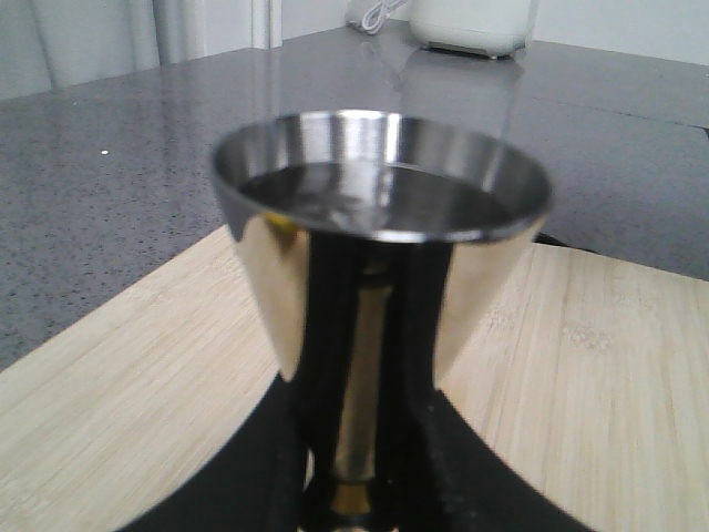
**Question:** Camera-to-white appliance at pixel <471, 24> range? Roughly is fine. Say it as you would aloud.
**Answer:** ninety centimetres

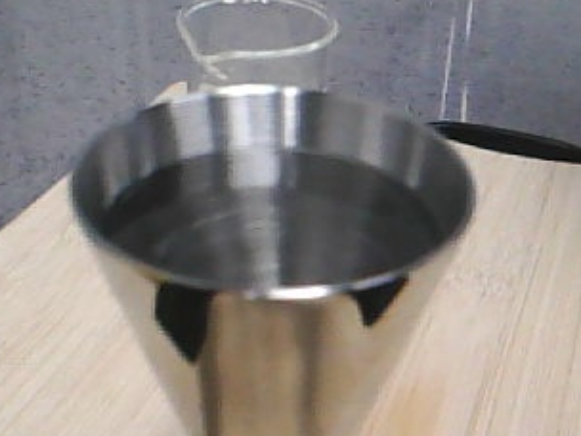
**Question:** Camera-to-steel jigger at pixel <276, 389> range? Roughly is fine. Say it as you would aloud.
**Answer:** eleven centimetres

